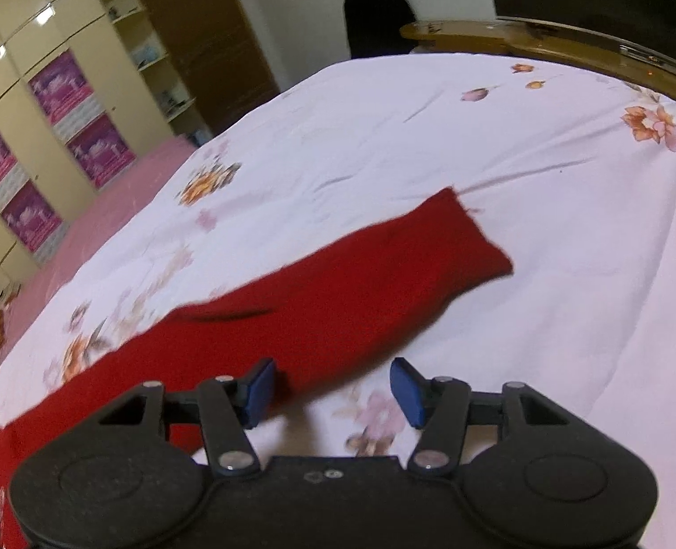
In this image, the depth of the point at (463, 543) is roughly 3 centimeters.
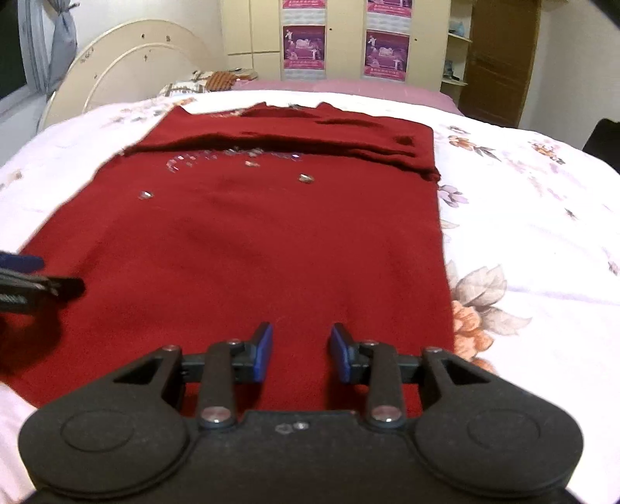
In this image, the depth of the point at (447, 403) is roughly 6 centimeters.
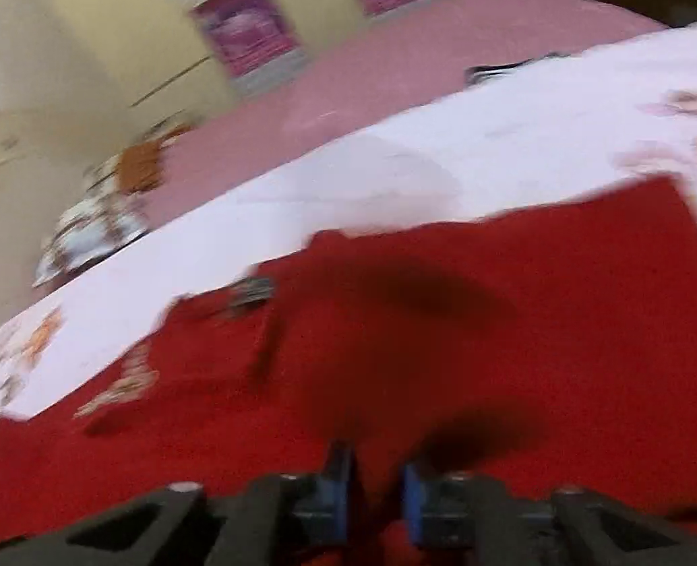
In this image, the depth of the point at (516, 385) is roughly 15 centimeters.
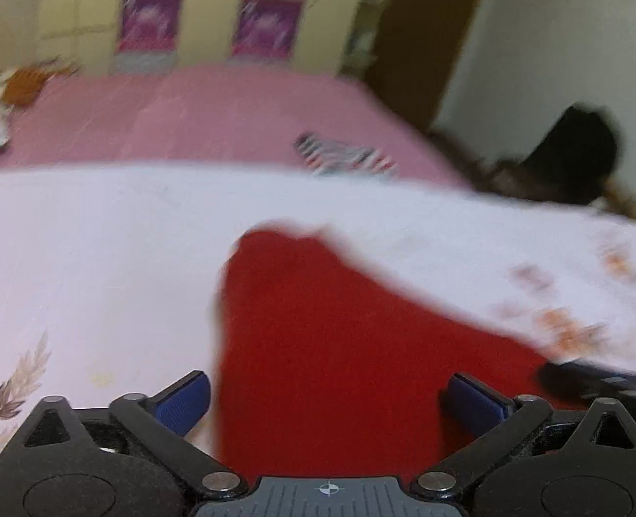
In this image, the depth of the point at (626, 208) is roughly 129 centimeters.
